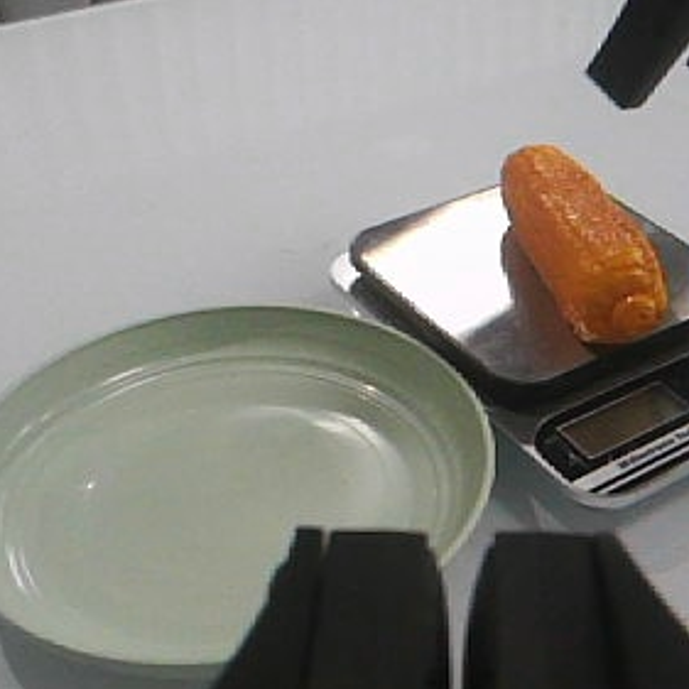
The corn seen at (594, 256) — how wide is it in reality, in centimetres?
4.3 centimetres
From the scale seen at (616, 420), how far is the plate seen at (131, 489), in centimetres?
18.9 centimetres
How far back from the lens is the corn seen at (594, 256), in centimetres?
47.1 centimetres
